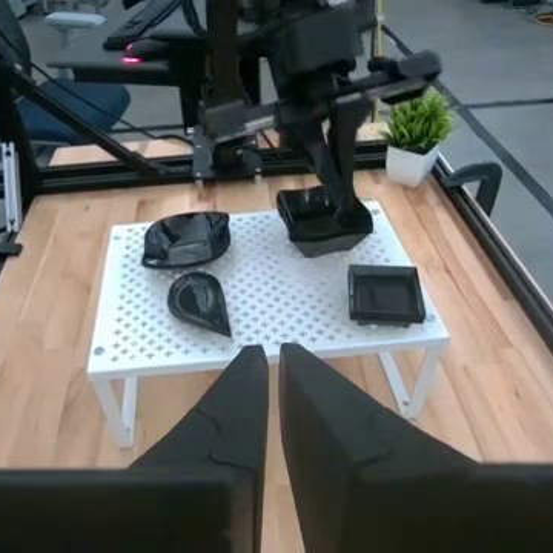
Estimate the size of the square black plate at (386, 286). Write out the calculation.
Actual size ≈ 6.3 cm
Edge pixels: (349, 294), (421, 294)
Size in the image = 421 - 349 = 72 px
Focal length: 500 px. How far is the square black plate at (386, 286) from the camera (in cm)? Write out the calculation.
Distance from the camera = focal length * actual size / size in the image = 500 * 6.3 / 72 = 43.8 cm
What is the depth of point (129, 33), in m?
1.303
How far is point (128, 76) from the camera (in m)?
1.229
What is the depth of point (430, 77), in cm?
37.9
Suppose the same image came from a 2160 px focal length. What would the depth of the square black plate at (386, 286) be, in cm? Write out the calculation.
Distance from the camera = focal length * actual size / size in the image = 2160 * 6.3 / 72 = 189.0 cm
